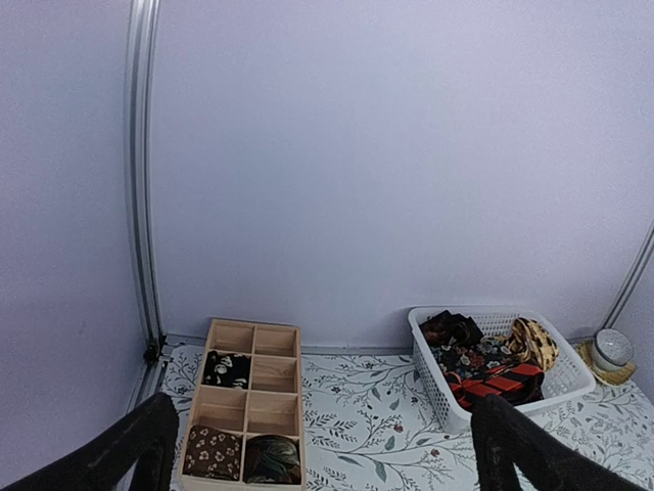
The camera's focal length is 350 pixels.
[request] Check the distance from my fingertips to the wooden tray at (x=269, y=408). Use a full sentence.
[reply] The wooden tray at (x=269, y=408) sits 43.6 cm from the gripper's fingertips.
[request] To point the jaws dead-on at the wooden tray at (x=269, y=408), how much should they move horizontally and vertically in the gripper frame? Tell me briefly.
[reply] It's 8.2 cm to the left and 34.2 cm down.
